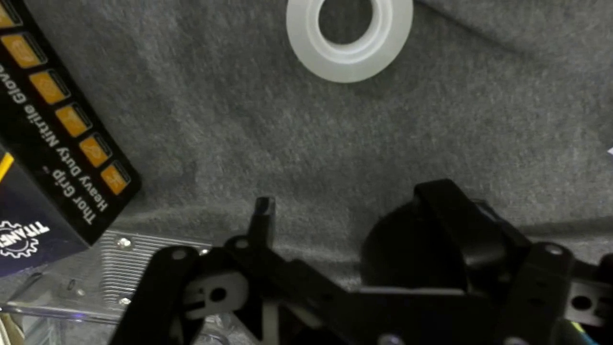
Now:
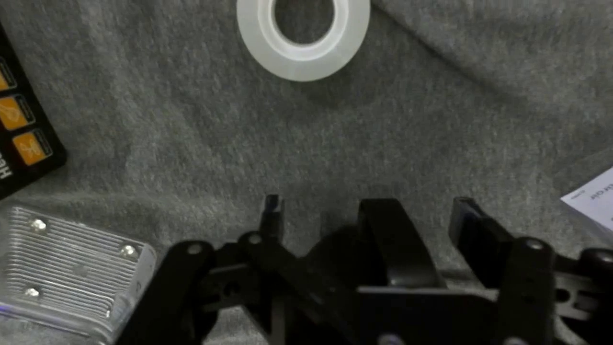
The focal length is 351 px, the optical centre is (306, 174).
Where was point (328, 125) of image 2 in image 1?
[376, 115]
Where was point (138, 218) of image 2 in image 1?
[211, 224]
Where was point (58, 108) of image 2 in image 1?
[128, 138]
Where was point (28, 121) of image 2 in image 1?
[107, 155]
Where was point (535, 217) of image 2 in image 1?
[582, 171]
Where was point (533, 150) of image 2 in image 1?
[576, 109]
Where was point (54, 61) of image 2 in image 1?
[119, 96]
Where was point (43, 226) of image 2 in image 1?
[128, 243]
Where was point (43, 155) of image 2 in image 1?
[124, 183]
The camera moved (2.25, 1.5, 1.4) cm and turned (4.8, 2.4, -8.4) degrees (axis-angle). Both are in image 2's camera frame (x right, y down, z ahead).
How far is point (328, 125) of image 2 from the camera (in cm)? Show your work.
Match in image 1: (376, 115)
Lens distortion: small
Without the rotation = (376, 115) rotated by (-4.8, -2.4, 8.4) degrees = (366, 155)
Parallax in x = 366 − 328 = 38 px
Pixels from centre = 366 − 306 = 60 px
Depth = (focal length × move right − pixels from centre × move ahead) / parallax = (351 × 2.25 − 60 × 1.4) / 38 = (789.75 − 84) / 38 = 705.75 / 38 = 18.6 cm
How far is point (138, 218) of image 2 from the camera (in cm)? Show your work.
Match in image 1: (211, 224)
Lens distortion: small
Without the rotation = (211, 224) rotated by (-4.8, -2.4, 8.4) degrees = (185, 239)
Parallax in x = 185 − 138 = 47 px
Pixels from centre = 185 − 306 = -121 px
Depth = (focal length × move right − pixels from centre × move ahead) / parallax = (351 × 2.25 − (-121) × 1.4) / 47 = (789.75 − (-169.4)) / 47 = 959.15 / 47 = 20.4 cm
